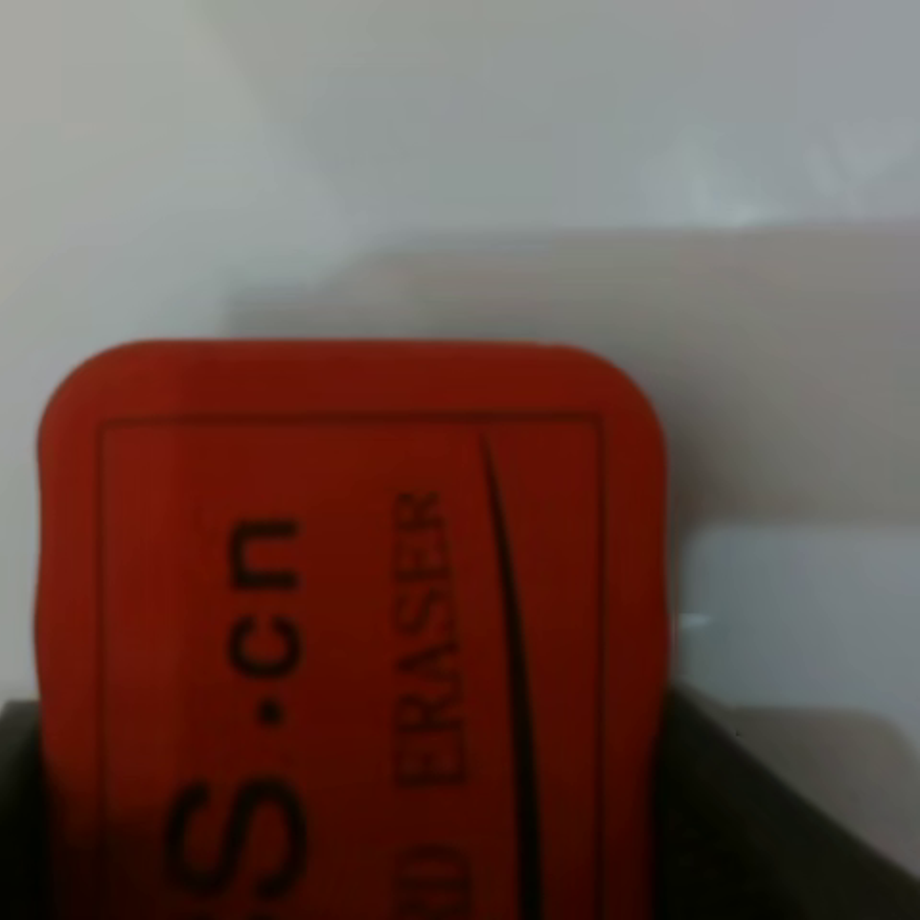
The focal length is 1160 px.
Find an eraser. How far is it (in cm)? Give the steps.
Position in the image: (355, 616)
Edges: (35, 630), (666, 630)
Span in the image = 666 - 35 = 631 px
Actual span ~ 6.1 cm
Depth = focal length * actual span / span in the image = 1160 * 6.1 / 631 = 11.2 cm
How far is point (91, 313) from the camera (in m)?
0.138
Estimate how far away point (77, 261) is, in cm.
13.7
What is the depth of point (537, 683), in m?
0.112
